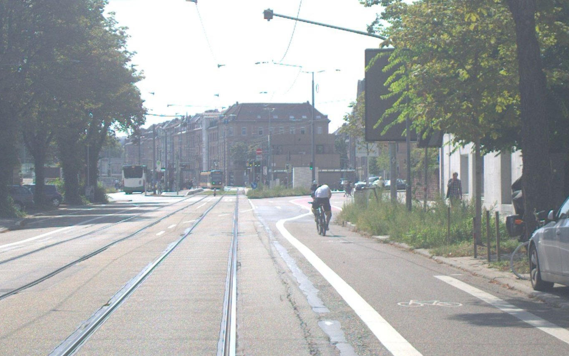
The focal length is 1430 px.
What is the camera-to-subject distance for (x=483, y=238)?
32.0 metres

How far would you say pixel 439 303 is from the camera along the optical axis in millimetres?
17939

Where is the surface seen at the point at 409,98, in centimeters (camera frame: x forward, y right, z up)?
(4797, 416, 263)

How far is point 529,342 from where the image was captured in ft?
44.9

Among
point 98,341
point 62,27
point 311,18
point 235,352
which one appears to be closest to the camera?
point 235,352

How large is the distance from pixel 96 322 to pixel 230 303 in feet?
8.23

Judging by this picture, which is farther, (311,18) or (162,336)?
(311,18)

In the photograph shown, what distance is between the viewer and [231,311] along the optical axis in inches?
656

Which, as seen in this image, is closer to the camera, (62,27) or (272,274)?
(272,274)

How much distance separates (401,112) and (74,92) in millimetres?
25258

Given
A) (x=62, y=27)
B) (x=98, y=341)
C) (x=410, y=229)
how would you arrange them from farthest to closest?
(x=62, y=27)
(x=410, y=229)
(x=98, y=341)

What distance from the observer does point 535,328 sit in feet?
49.2

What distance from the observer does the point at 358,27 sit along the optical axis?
41495mm

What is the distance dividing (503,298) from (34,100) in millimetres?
50286

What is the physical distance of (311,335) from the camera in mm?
13981

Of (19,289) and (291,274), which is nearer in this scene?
(19,289)

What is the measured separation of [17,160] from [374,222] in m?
26.4

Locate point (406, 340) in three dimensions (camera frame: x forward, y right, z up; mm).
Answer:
(13818, 1175, -1550)

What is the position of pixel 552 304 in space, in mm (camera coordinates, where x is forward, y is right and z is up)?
(17854, 3320, -1559)

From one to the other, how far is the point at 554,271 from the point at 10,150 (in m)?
50.4

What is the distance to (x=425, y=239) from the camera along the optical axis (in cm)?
3251

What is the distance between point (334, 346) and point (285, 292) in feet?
19.8

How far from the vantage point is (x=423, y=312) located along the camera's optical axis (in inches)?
656
